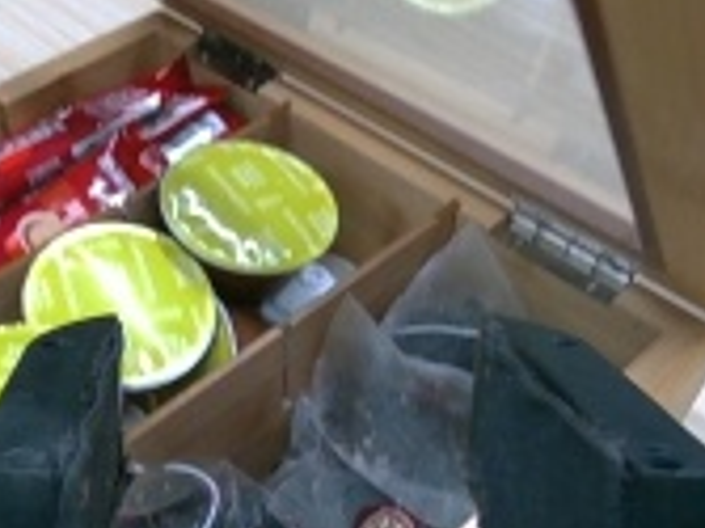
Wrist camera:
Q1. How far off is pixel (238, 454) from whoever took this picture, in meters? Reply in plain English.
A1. Looking through the camera, pixel (238, 454) is about 0.251m away.

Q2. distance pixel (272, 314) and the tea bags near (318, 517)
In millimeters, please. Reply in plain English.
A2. The Euclidean distance from pixel (272, 314) to the tea bags near (318, 517) measures 69mm.

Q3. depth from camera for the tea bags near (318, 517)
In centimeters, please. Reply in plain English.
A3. Seen from the camera, the tea bags near (318, 517) lies at a depth of 23.1cm.

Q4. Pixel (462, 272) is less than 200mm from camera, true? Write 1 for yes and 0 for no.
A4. 0

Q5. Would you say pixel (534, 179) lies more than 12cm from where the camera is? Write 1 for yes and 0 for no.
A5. 1

